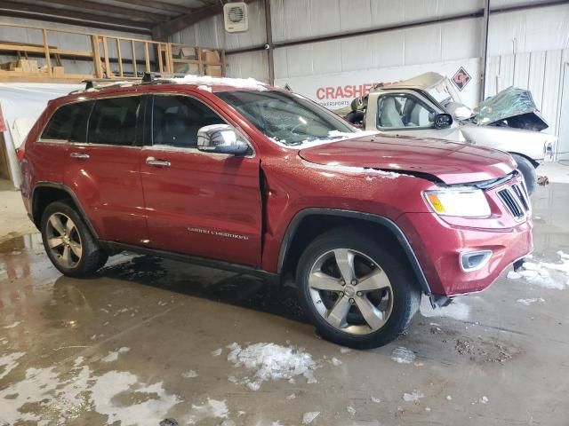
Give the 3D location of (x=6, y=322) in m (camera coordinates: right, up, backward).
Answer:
(-2.22, -0.88, -3.68)

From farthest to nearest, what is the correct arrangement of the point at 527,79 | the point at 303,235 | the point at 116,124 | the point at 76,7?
the point at 76,7, the point at 527,79, the point at 116,124, the point at 303,235

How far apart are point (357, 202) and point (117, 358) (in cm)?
188

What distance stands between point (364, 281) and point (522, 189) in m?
1.25

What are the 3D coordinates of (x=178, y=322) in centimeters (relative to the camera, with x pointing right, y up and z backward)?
(-82, -85, -354)

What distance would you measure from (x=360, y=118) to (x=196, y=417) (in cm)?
625

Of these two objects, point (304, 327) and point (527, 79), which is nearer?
point (304, 327)

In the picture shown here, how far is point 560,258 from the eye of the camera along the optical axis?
451cm

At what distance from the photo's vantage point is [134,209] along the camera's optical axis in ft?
12.5

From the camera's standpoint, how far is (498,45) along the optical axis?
1140cm

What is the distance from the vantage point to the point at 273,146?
309cm

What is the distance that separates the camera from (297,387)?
2.65 meters

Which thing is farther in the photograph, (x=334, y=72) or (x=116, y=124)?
(x=334, y=72)

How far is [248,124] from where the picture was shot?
10.6 feet

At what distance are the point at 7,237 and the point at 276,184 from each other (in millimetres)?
5132

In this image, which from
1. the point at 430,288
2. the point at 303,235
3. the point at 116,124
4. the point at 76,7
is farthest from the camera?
the point at 76,7

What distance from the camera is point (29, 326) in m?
3.59

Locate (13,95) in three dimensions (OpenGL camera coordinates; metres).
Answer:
(-5.95, 2.59, -10.09)

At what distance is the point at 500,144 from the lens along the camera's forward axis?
21.7 feet

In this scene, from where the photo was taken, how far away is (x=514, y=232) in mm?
2727

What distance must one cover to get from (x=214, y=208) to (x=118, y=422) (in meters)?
1.51

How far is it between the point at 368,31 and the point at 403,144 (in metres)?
11.0
